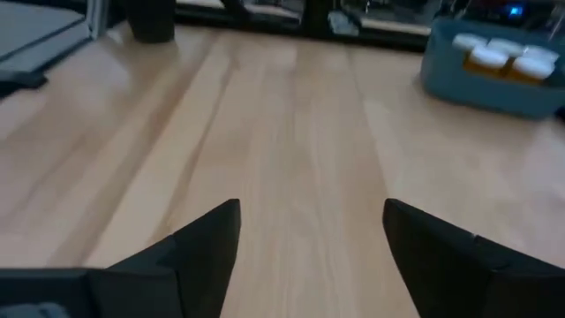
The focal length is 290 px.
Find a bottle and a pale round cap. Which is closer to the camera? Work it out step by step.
Bottle: at (532, 70), depth ≈ 37.8 cm
Pale round cap: at (500, 44), depth ≈ 42.5 cm
Compare the depths: 37.8 < 42.5
Closer to the camera: bottle
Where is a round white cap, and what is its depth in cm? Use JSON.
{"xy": [485, 56], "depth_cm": 38.8}
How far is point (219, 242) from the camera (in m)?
0.082
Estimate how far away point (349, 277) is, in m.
0.206
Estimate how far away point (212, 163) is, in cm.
27.6
